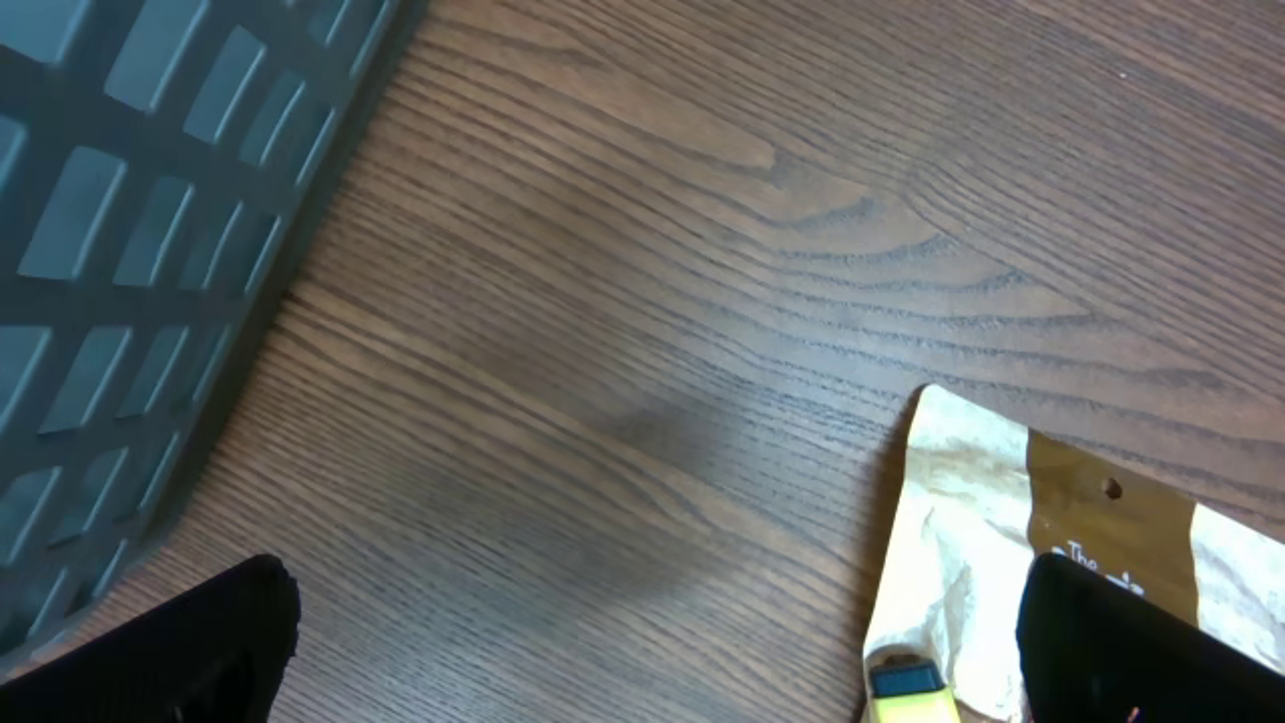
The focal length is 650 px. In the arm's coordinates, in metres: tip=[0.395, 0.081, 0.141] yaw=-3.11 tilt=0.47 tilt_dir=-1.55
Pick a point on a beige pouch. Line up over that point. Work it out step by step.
Beige pouch: at (1010, 499)
Going straight down, the gripper lands at: (639, 460)
Error right in the picture ≈ 0.130 m
Error up in the picture ≈ -0.010 m
Picture right, in the arm's axes = (cos(yaw), sin(yaw)) = (cos(-3.11), sin(-3.11)) = (-1.000, -0.032)
Picture up, in the arm's axes = (-sin(yaw), cos(yaw)) = (0.032, -1.000)
Move = error right · picture right + error up · picture up = 0.130 · (-1.000, -0.032) + (-0.010) · (0.032, -1.000) = (-0.130, 0.006) m
Goal = tip + move = (0.395, 0.081) + (-0.130, 0.006) = (0.265, 0.087) m
Distance to move = √((-0.130)² + 0.006²) = 0.130 m
Lined up already (within 0.02 m)? 0.130 ≥ 0.02, so no
